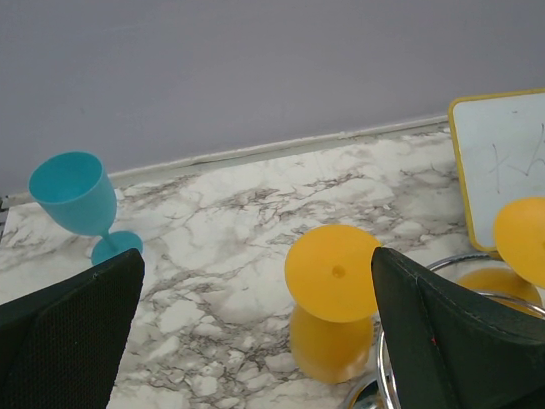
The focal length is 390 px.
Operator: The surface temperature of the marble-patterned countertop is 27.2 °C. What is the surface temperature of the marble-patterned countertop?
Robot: 27.2 °C
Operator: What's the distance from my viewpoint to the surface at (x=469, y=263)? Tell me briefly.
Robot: 53.4 cm.
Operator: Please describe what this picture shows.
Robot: Dark gripper fingers extend over a marble-patterned surface holding a turquoise goblet, orange-yellow goblet-like items by a metal wire rack, and a yellow-framed whiteboard, with a plain greyish wall behind.
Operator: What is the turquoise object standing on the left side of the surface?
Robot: It is a plastic goblet with a stem and a round base.
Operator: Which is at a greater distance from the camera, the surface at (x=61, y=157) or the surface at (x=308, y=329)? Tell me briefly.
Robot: I think the surface at (x=61, y=157).
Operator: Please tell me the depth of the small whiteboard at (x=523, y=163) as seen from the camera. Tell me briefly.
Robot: Approximately 52.7 cm.
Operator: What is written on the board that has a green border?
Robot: The board's border is yellow, not green.
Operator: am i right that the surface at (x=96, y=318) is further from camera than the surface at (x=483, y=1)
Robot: No
